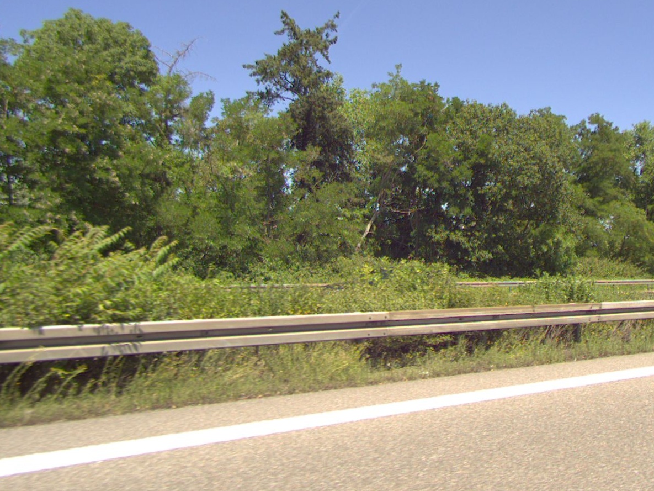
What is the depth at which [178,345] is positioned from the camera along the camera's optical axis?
18.9ft

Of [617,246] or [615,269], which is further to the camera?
[617,246]

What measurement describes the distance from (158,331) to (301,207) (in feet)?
93.3

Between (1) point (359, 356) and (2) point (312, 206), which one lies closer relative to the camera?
(1) point (359, 356)

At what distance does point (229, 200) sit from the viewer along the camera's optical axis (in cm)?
3421

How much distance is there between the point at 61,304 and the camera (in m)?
5.44

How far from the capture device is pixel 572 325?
28.6ft

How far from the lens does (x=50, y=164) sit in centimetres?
3025

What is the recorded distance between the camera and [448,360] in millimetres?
6730

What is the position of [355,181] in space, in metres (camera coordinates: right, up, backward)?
(2.11, 4.45, -39.48)

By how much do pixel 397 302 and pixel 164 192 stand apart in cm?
2564

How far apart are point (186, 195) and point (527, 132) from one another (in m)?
23.9

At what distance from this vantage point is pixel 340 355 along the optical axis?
6286 mm

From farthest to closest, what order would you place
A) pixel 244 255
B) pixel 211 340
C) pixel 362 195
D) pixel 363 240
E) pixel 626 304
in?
pixel 362 195
pixel 363 240
pixel 244 255
pixel 626 304
pixel 211 340

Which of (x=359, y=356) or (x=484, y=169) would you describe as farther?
(x=484, y=169)

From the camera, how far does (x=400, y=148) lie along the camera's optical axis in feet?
150

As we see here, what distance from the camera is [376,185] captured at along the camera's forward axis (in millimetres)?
39356

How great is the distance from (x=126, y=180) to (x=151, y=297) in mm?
25550

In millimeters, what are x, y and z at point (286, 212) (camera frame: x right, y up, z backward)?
(-2755, 2234, -39015)

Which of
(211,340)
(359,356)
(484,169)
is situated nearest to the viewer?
(211,340)

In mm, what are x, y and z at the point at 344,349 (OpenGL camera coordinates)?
(214, -1192, -6498)

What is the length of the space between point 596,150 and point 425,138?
873 inches

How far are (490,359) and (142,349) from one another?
4.15 metres
